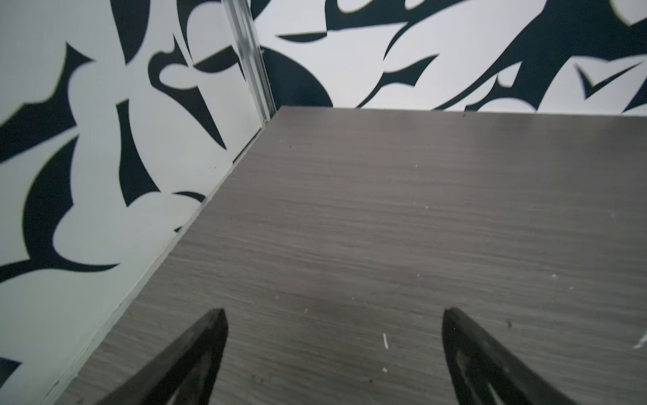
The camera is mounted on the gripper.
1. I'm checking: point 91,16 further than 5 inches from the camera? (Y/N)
Y
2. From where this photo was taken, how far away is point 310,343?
7.3 inches
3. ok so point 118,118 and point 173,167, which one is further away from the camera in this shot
point 173,167
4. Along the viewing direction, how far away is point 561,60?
14.2 inches
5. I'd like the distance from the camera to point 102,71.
9.5 inches
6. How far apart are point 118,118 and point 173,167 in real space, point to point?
3.4 inches
